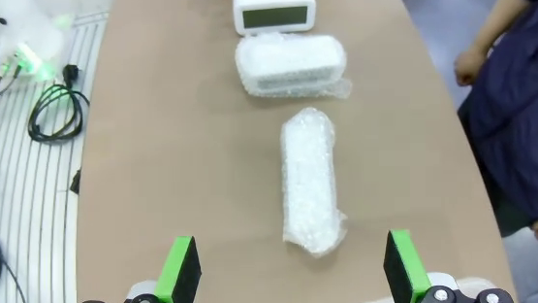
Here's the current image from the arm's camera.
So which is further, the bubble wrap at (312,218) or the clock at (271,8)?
The clock, by depth.
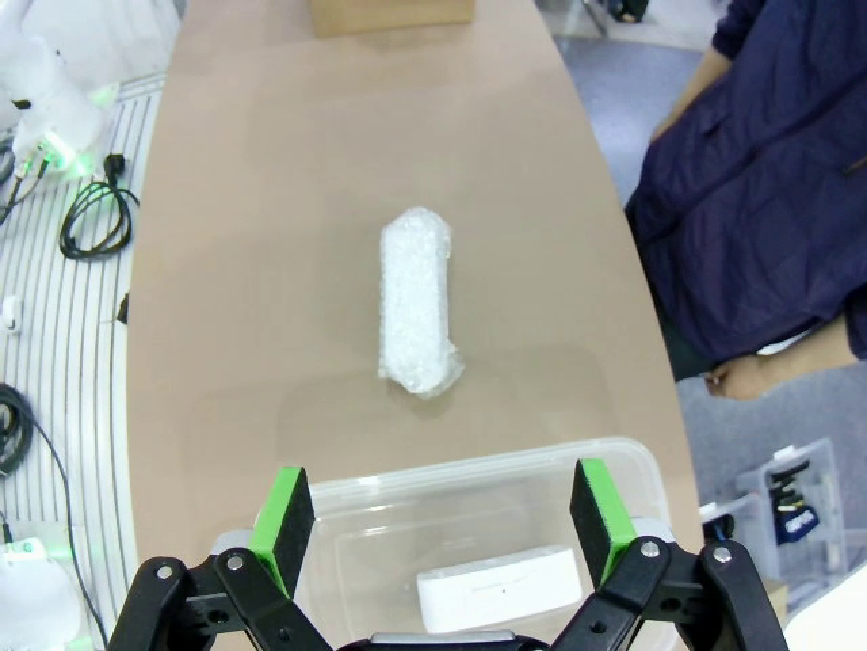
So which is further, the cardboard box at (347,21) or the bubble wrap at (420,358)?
The cardboard box, by depth.
